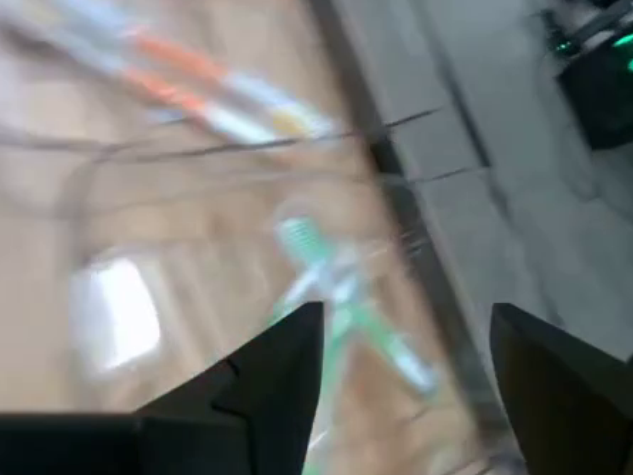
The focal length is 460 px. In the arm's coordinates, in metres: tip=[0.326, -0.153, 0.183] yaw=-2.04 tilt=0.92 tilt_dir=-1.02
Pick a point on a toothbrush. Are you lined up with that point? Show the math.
Toothbrush: at (90, 6)
Where the gripper would land if it went straight down: (186, 383)
Gap right in the picture ≈ -0.093 m
Gap up in the picture ≈ 0.222 m
Picture right, in the arm's axes = (cos(yaw), sin(yaw)) = (cos(-2.04), sin(-2.04)) = (-0.452, -0.892)
Picture up, in the arm's axes = (-sin(yaw), cos(yaw)) = (0.892, -0.452)
Move = gap right × picture right + gap up × picture up = -0.093 × (-0.452, -0.892) + 0.222 × (0.892, -0.452) = (0.240, -0.017) m
Target = tip + move = (0.326, -0.153) + (0.240, -0.017) = (0.566, -0.170) m
Distance to move = √(0.240² + (-0.017)²) = 0.241 m
Lined up (within 0.02 m)? 0.241 ≥ 0.02, so no
